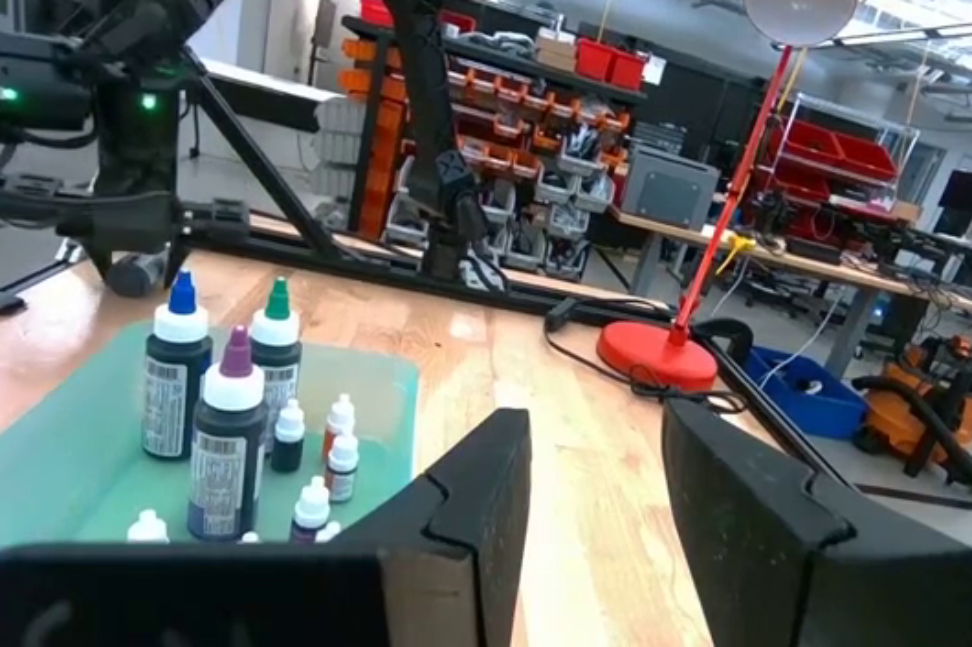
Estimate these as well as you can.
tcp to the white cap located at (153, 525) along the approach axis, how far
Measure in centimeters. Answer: Looks like 11.7 cm.
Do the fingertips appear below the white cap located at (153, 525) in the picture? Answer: No.
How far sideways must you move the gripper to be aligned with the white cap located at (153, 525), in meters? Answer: For the white cap located at (153, 525): 0.185 m left.
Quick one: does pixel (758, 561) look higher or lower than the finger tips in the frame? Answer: In the frame, pixel (758, 561) appears lower than the finger tips.
